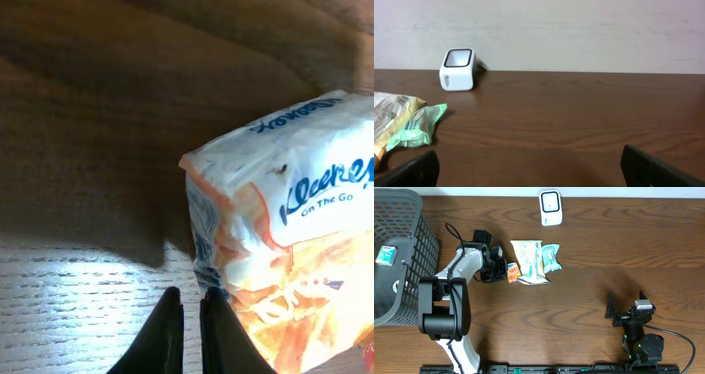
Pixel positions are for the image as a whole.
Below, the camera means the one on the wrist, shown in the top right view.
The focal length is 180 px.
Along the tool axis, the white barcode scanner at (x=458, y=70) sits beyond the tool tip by 15.2 inches.
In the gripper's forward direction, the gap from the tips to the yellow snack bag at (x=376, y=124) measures 7.5 inches.
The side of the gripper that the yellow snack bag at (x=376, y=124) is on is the left.
